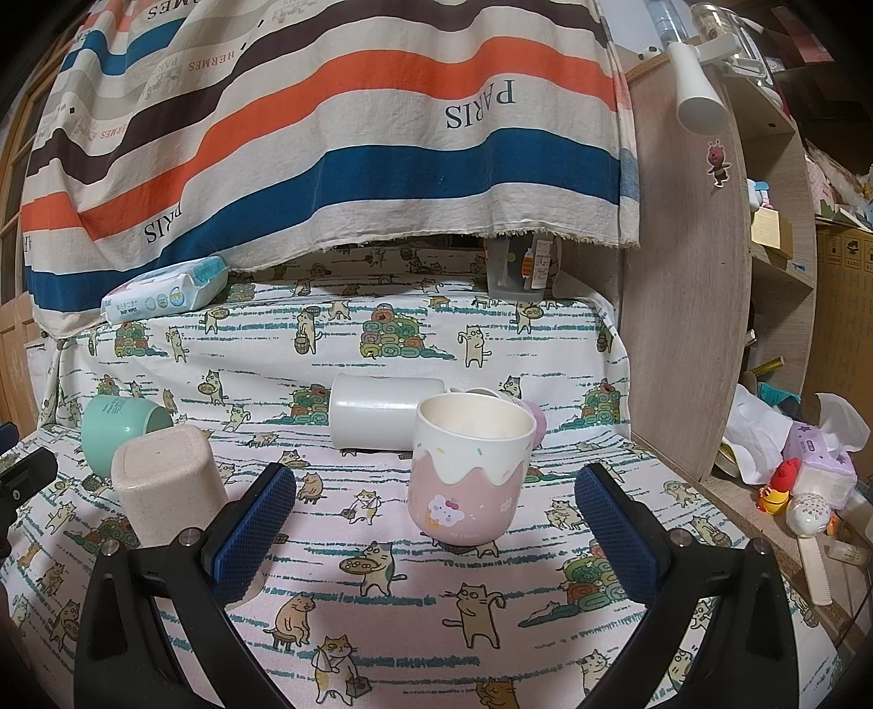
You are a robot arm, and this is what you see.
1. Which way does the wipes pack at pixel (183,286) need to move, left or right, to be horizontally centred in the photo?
right
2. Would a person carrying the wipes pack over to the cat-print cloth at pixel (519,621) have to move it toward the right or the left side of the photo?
right
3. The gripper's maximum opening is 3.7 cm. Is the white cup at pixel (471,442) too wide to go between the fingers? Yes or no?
yes
